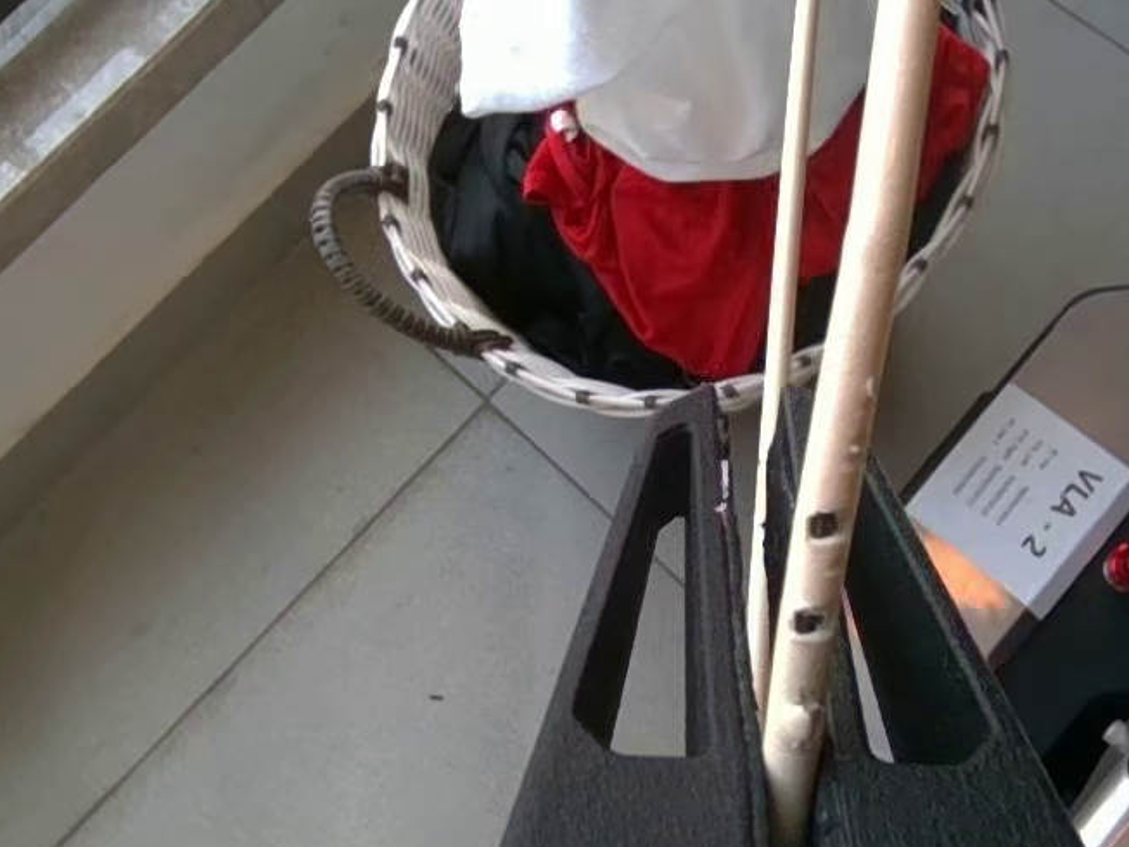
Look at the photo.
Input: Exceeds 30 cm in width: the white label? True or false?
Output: False
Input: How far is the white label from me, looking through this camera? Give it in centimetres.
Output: 67.7
